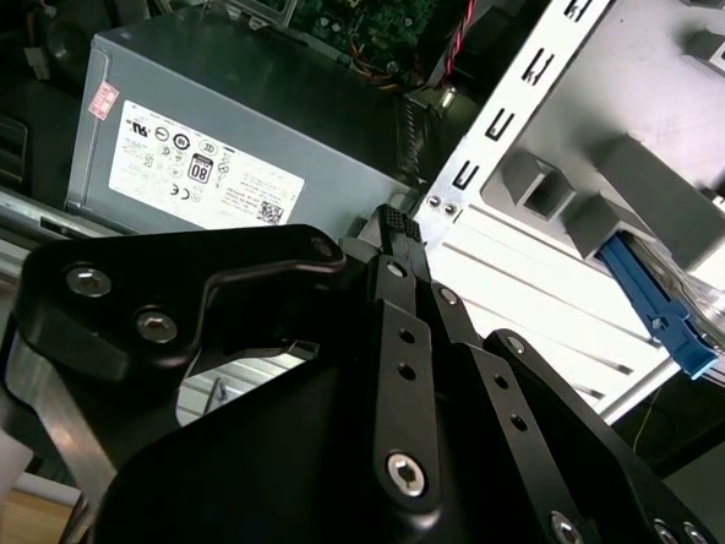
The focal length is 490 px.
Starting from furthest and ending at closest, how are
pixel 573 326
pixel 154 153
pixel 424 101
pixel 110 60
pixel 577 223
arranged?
1. pixel 573 326
2. pixel 577 223
3. pixel 424 101
4. pixel 154 153
5. pixel 110 60

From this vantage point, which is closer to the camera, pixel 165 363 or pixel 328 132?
pixel 165 363

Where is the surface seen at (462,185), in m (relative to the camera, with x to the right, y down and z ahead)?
(0.038, -0.033, 0.186)

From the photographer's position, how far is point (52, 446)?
78mm

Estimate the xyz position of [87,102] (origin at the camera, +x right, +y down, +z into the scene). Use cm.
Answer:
(-11.0, -6.8, 19.0)

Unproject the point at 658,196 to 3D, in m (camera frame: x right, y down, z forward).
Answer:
(0.173, -0.044, 0.282)

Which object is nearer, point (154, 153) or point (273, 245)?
point (273, 245)

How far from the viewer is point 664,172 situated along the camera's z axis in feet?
0.947

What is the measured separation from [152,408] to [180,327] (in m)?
0.012

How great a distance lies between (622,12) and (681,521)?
31.3cm

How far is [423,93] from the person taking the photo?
1.044 feet

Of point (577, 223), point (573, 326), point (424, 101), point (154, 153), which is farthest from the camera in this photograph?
point (573, 326)

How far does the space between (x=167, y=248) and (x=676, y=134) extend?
366mm

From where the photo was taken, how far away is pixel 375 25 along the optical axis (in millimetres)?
293

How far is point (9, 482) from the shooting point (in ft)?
1.301

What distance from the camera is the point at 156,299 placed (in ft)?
0.252

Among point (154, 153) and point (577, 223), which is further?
point (577, 223)

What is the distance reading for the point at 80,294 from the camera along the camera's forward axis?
0.071 metres

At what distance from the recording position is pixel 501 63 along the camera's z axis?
16.9cm

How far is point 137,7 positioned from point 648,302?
1.204 feet

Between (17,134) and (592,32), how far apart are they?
0.325 metres

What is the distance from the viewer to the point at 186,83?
185 mm

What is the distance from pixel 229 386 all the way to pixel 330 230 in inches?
13.75
